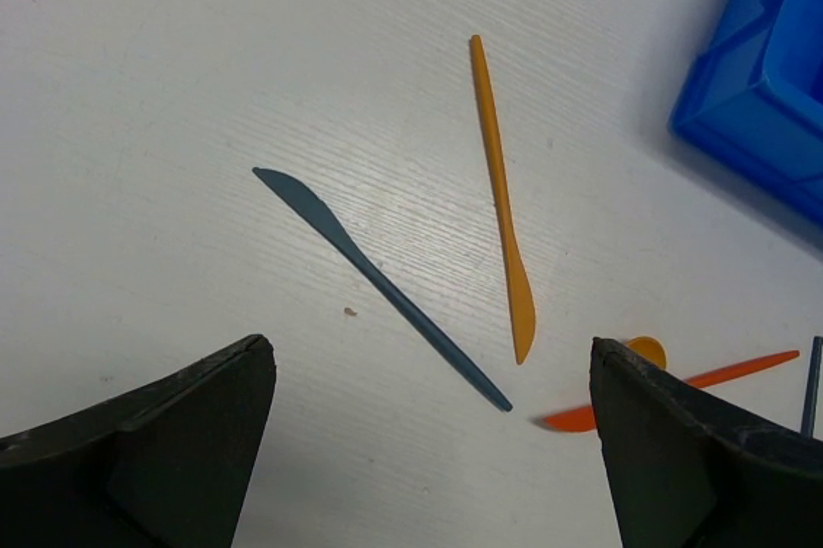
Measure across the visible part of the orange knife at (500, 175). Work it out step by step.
Physical span ≈ 18.4 cm
Edge pixels: (480, 37), (528, 353)
Span in pixels = √((528 - 480)² + (353 - 37)²) = 320 px
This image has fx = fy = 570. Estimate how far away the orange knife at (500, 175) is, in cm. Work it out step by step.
Depth = focal length × physical span / span in pixels = 570 × 18.4 / 320 = 32.8 cm
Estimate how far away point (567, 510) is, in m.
0.328
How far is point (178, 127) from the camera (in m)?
0.287
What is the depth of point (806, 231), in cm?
38.2
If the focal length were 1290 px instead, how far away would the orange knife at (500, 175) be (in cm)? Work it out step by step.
Depth = focal length × physical span / span in pixels = 1290 × 18.4 / 320 = 74.2 cm
